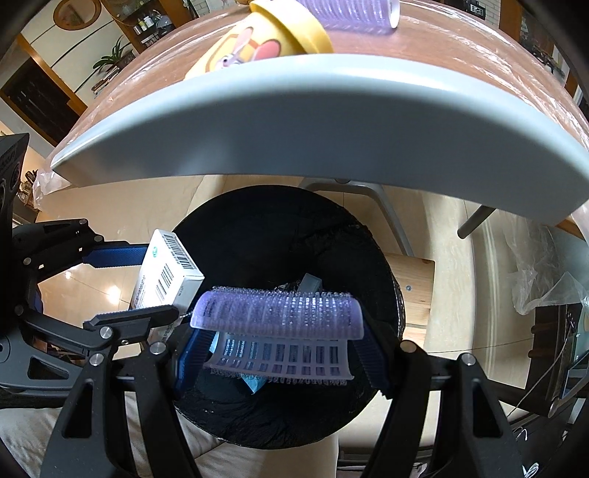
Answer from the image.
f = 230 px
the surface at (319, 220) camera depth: 167 millimeters
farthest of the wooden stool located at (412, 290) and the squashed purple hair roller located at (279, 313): the wooden stool
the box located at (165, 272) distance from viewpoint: 123 millimeters
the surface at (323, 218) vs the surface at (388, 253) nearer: the surface at (323, 218)
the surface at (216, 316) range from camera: 88 millimeters
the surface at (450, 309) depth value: 654 millimeters
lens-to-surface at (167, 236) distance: 134 millimeters
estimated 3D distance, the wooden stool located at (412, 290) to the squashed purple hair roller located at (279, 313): 354 millimeters
